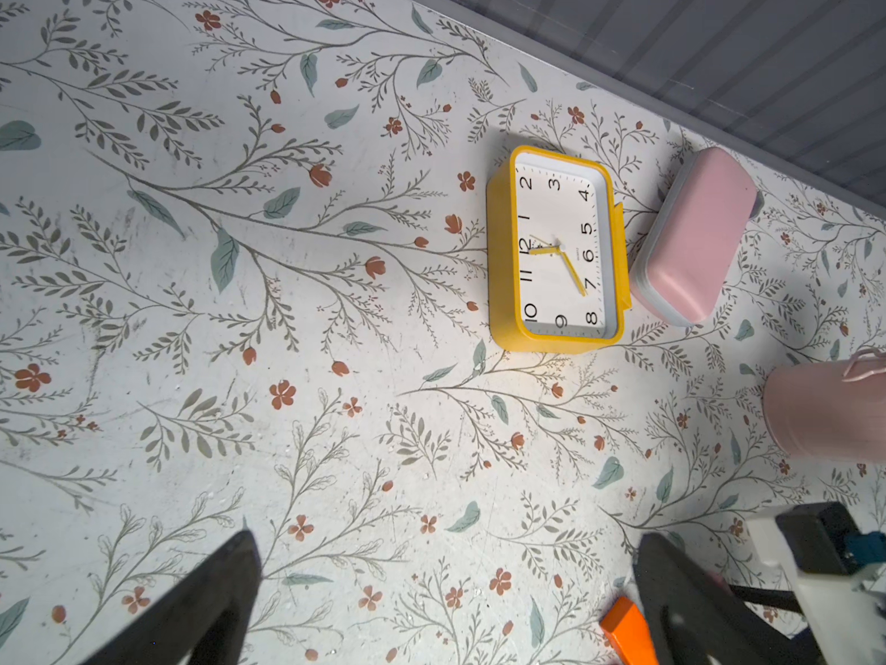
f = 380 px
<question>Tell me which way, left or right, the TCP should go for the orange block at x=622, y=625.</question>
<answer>Right.</answer>
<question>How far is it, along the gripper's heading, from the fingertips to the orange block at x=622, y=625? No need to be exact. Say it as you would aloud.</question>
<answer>One hundred millimetres.</answer>
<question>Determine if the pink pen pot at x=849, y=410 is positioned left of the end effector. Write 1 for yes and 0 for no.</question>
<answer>0</answer>
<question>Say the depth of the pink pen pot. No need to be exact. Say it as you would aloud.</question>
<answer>Three hundred twenty-five millimetres.</answer>
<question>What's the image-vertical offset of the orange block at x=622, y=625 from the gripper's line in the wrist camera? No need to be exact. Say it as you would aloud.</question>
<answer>Down: two hundred twenty millimetres.</answer>
